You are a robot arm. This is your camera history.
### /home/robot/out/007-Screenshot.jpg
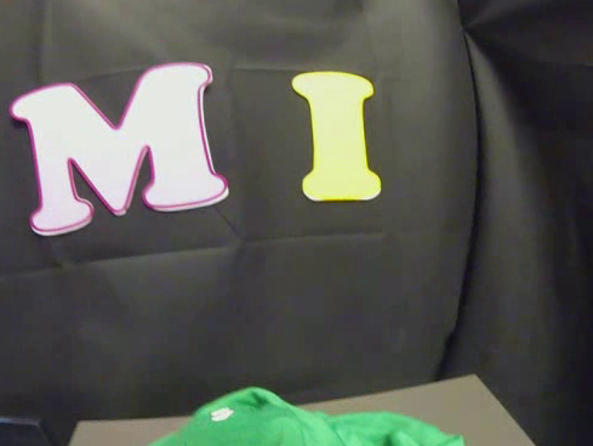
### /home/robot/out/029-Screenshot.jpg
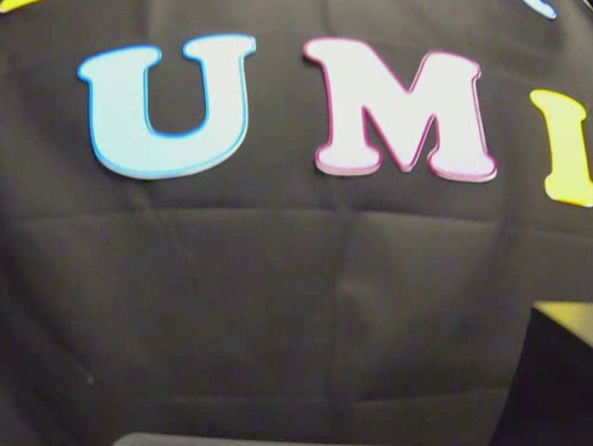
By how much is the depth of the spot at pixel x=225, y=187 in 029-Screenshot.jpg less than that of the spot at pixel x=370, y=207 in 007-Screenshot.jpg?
0.106 m.
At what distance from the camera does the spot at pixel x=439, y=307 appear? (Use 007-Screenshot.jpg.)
0.835 m.
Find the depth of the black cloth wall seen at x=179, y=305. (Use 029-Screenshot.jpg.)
0.651 m.
